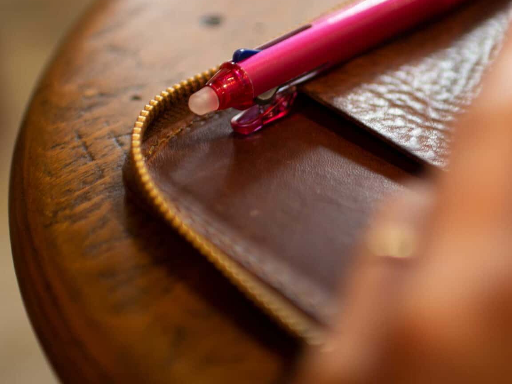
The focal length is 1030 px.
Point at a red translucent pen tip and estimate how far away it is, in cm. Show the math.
Position in the image: (232, 87)
Endpoints: (220, 67), (246, 108)
Apparent span = sqrt((246 - 220)^2 + (108 - 67)^2) = 49 px
True span: about 1.3 cm
Depth = focal length * true span / apparent span = 1030 * 1.3 / 49 = 27.3 cm
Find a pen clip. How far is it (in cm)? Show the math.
Position in the image: (264, 110)
Endpoints: (234, 130), (295, 90)
Apparent span = sqrt((295 - 234)^2 + (130 - 90)^2) = 73 px
True span: about 2.1 cm
Depth = focal length * true span / apparent span = 1030 * 2.1 / 73 = 29.6 cm
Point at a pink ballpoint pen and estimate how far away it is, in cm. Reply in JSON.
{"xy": [353, 31], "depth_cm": 31.3}
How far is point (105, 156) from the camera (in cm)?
28.5
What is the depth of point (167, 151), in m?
0.279
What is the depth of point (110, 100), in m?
0.307
